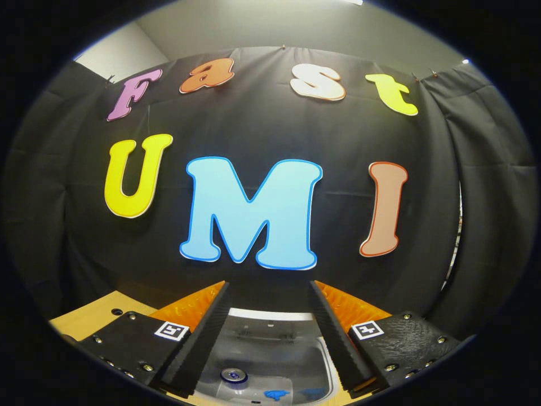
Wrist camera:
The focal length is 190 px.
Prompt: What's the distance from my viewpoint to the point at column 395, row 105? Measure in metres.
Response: Depth: 0.421 metres.

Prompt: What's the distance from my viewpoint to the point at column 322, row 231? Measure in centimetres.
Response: Its depth is about 40.9 centimetres.

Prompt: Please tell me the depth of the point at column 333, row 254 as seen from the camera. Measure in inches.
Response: Estimated at 16.3 inches.

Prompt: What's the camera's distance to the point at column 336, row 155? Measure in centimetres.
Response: About 41.9 centimetres.

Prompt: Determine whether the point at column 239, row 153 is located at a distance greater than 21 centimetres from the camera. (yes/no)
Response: Yes.

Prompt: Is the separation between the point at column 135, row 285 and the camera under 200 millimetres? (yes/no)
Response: No.

